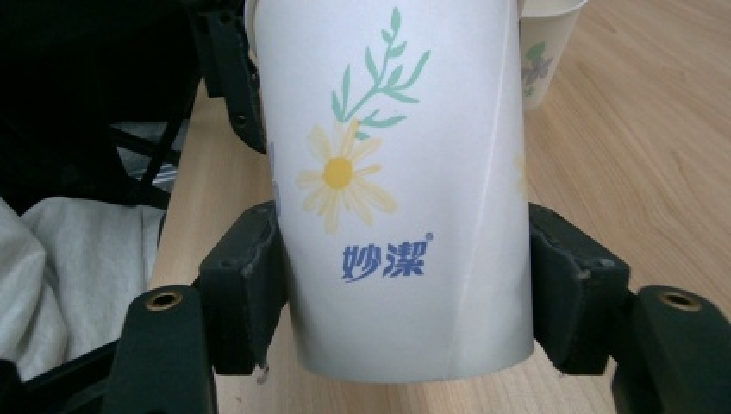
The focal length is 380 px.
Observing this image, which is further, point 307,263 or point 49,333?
point 49,333

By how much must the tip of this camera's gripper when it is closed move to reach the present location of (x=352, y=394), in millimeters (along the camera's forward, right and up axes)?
(65, -14, -80)

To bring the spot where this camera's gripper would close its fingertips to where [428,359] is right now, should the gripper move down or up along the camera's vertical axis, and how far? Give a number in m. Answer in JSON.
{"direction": "down", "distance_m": 0.021}

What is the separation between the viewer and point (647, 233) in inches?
8.27

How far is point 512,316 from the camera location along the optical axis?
7.4 centimetres

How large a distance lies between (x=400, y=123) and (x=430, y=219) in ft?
0.06

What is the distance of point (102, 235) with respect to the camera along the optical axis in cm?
26.9

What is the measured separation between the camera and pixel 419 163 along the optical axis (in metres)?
0.07

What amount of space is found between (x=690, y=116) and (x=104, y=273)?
419 millimetres

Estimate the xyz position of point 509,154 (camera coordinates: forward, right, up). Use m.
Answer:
(0.072, 0.028, 0.010)

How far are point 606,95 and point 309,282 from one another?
1.005ft

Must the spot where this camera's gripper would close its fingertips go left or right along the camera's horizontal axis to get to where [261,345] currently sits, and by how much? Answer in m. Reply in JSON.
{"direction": "left", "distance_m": 0.029}

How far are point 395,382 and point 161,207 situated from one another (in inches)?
13.11

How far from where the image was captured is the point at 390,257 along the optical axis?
7.0cm

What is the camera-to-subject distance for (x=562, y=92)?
297 mm

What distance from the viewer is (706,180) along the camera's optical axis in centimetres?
22.8

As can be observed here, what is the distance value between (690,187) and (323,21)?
0.26 meters

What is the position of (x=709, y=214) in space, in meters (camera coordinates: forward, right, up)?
(0.212, 0.198, -0.004)

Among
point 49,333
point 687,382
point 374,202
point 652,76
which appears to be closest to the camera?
point 687,382

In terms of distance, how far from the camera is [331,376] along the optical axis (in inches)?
2.99

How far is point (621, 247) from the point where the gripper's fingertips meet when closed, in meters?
0.17

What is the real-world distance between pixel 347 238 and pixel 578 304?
4.4 cm

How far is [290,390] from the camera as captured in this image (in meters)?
0.18

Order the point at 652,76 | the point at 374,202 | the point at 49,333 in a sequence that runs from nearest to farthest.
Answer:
1. the point at 374,202
2. the point at 49,333
3. the point at 652,76

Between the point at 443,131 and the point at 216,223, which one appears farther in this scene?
the point at 216,223

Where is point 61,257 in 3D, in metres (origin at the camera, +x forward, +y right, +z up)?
(0.244, -0.199, -0.033)

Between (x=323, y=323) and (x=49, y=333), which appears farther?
(x=49, y=333)
